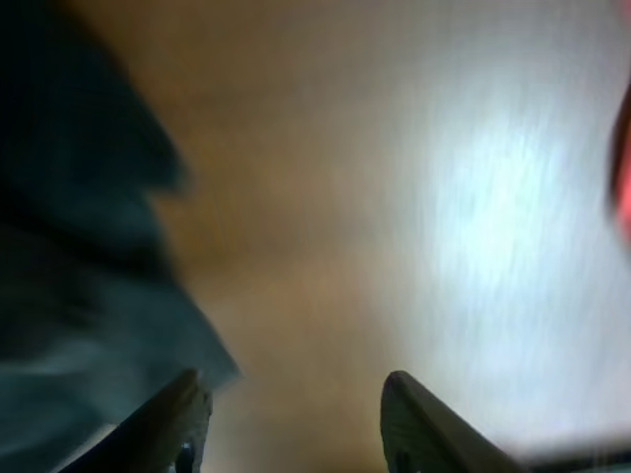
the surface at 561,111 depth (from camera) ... 16.2 cm
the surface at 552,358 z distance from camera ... 26.3 cm
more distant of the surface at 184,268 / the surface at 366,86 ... the surface at 184,268
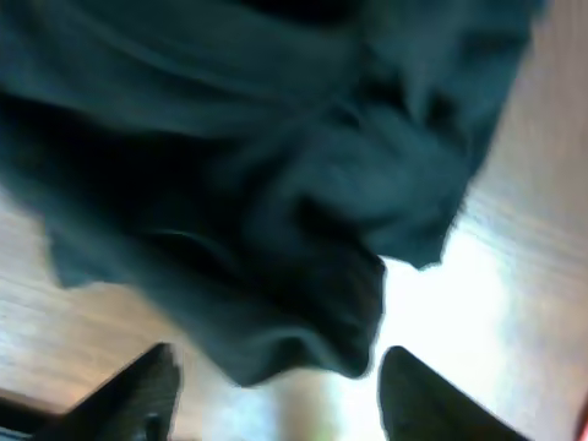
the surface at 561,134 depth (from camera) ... 21.4 cm
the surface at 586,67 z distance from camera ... 19.7 cm
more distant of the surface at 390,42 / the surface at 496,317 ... the surface at 496,317
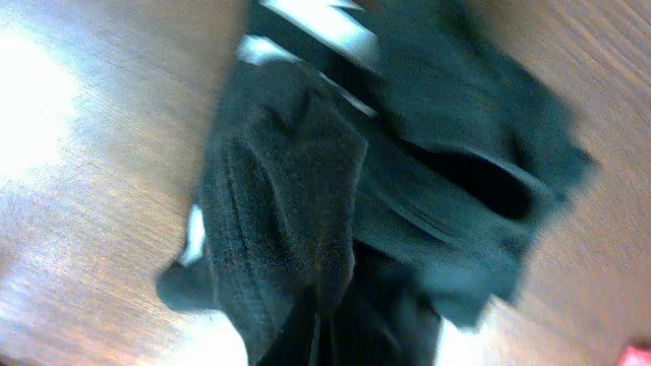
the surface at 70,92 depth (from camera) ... 20.5 cm
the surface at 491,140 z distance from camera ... 20.5 cm
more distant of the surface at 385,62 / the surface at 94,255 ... the surface at 94,255
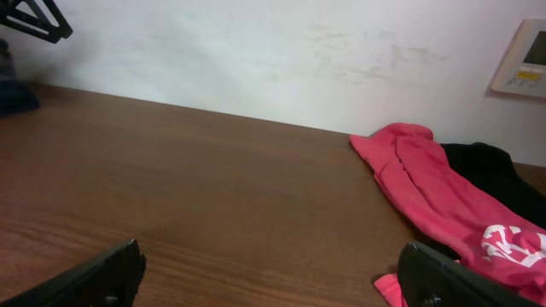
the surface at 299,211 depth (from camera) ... 37.3 cm
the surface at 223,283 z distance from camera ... 26.8 cm
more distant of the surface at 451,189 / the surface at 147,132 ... the surface at 147,132
